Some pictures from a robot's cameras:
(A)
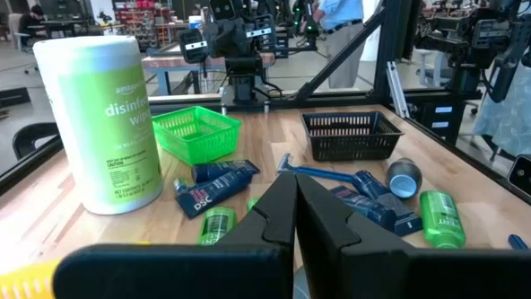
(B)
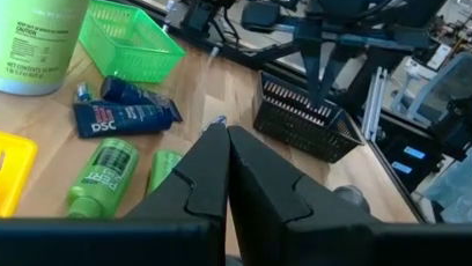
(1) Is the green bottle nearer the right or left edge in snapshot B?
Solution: left
